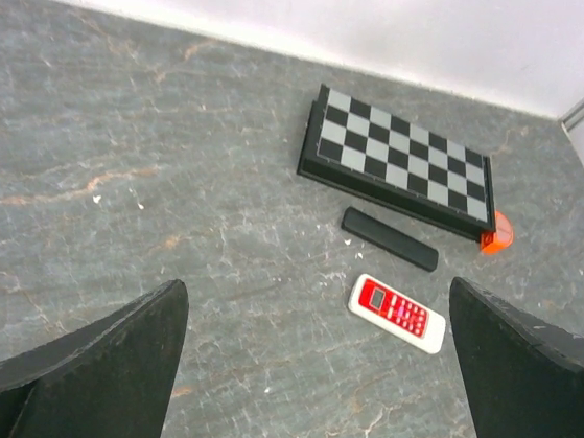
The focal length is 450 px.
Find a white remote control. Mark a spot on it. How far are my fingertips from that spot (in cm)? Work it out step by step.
Where the fingertips would meet: at (317, 290), depth ≈ 14.9 cm
White remote control: at (379, 304), depth ≈ 57.5 cm
Ahead = object depth − fingertip depth = 57.5 − 14.9 = 42.6 cm
Right of the fingertips ≈ 7.3 cm
Down from the fingertips ≈ 7.2 cm
Straight-line distance = √(ahead² + right² + down²) = √(42.6² + 7.3² + 7.2²) = 43.8 cm
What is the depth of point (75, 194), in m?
0.505
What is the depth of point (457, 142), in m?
0.822
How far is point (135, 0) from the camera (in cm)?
66.7
